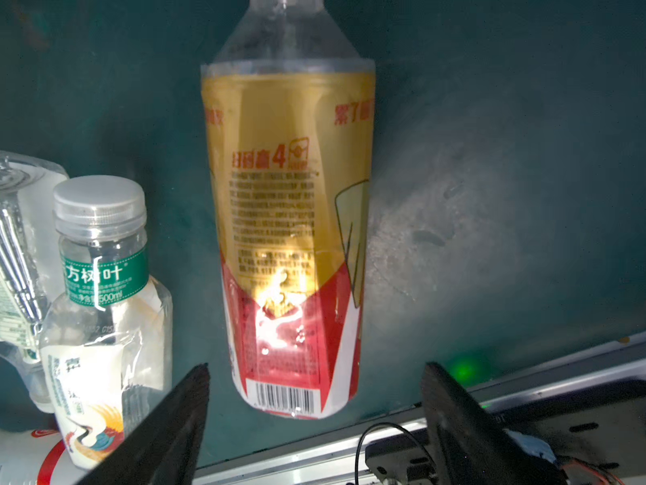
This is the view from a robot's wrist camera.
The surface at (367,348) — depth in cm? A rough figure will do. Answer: 20
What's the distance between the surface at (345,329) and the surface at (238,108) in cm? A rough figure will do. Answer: 8
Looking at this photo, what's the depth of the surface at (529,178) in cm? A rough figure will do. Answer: 13
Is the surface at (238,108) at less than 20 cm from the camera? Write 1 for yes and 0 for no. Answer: 1
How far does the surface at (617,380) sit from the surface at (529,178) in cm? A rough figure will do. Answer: 14
